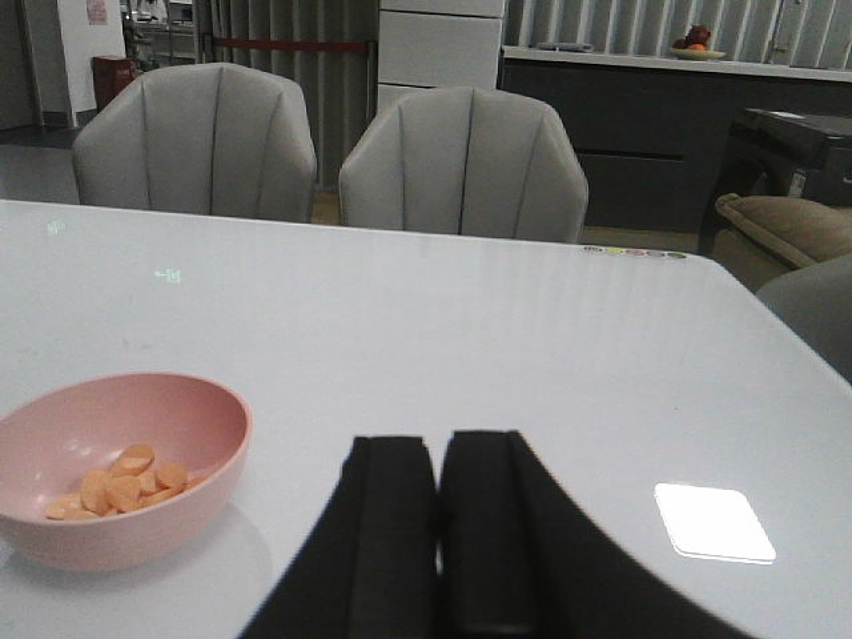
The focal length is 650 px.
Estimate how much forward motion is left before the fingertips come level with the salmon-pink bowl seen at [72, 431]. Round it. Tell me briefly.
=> Looks like 0.22 meters.
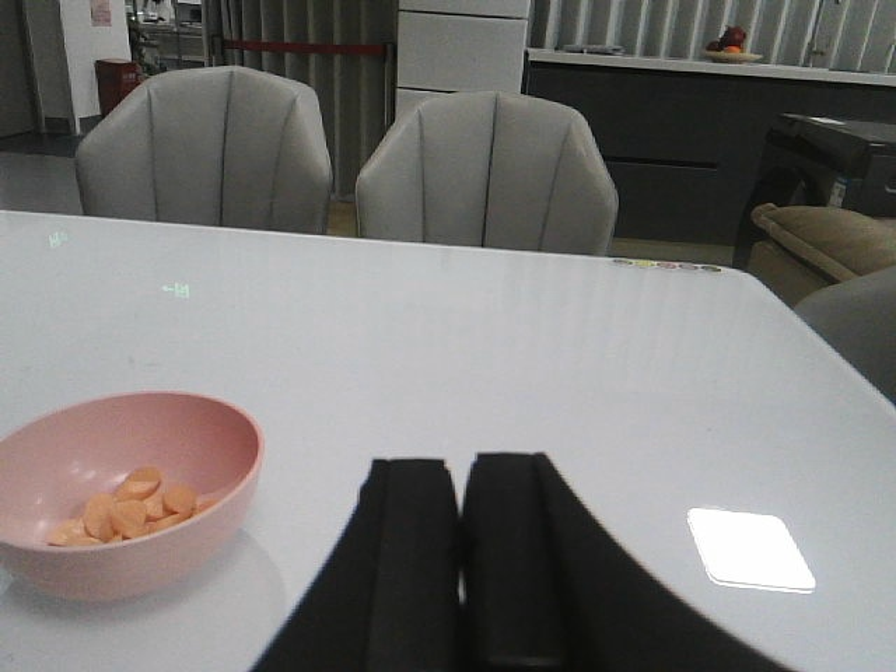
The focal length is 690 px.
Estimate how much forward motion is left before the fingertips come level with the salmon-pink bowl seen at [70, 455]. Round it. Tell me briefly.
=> Looks like 0.22 meters.
